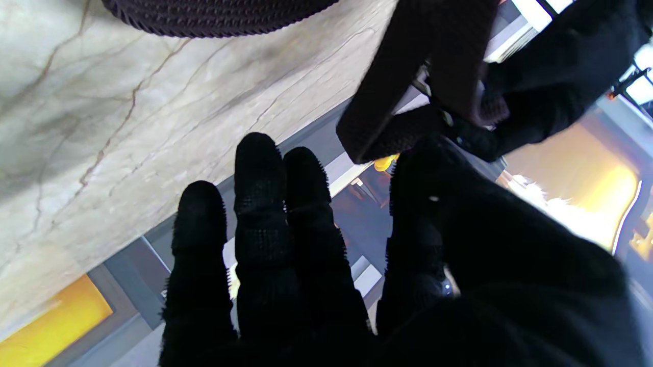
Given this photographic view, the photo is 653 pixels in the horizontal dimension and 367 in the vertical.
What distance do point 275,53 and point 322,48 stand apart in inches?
2.95

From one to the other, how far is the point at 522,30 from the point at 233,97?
38.01 inches

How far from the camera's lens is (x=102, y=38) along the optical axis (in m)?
0.129

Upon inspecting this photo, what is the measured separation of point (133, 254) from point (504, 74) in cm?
46.4

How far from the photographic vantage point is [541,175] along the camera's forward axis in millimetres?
646

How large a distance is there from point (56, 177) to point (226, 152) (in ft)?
0.620

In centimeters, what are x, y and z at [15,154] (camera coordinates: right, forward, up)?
(-16.6, 14.5, 1.6)

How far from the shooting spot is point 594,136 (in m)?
0.770

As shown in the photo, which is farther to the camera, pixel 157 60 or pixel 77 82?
pixel 157 60

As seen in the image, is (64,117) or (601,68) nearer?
(64,117)

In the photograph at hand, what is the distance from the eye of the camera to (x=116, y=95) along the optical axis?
162 millimetres

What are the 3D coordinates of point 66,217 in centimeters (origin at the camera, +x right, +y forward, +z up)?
(-21.5, 22.8, -2.8)

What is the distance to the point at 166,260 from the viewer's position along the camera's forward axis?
38.8 centimetres

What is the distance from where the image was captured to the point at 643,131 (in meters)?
0.843

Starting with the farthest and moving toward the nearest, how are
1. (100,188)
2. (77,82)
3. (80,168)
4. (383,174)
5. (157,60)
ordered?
(383,174) → (100,188) → (80,168) → (157,60) → (77,82)

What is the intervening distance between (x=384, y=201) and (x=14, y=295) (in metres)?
0.481

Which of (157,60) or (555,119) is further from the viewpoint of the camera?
(555,119)

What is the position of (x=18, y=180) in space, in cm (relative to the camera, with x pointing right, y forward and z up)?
(-18.2, 16.2, 0.2)

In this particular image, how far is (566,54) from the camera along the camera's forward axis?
0.175 meters

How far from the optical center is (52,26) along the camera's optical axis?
0.111 m

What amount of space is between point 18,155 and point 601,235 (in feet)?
3.062

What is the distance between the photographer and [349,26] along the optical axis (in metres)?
0.305

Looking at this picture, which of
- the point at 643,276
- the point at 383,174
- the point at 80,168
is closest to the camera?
the point at 80,168
